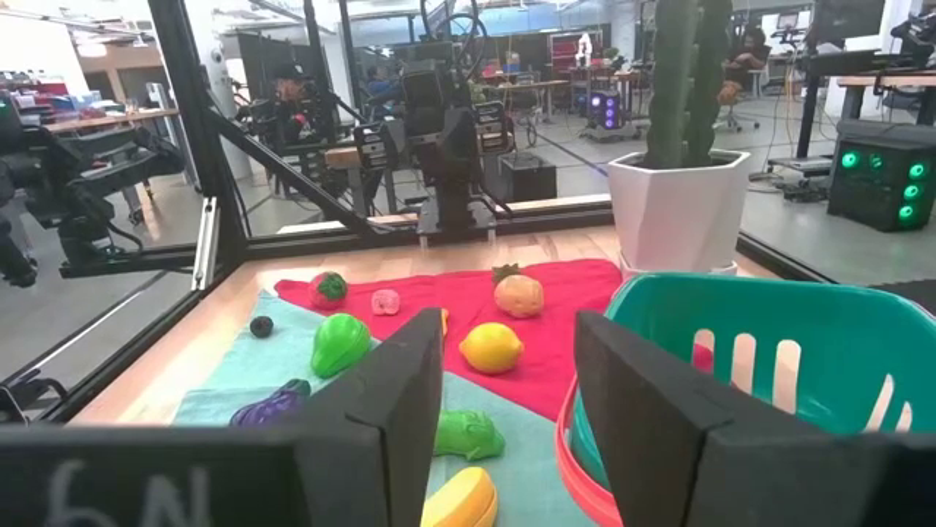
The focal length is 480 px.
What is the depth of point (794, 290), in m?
0.34
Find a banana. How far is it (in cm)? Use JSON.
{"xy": [459, 505], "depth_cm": 25.9}
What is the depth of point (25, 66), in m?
3.09
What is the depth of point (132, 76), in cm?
368.8
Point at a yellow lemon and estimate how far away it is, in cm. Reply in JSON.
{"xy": [492, 346], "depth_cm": 40.4}
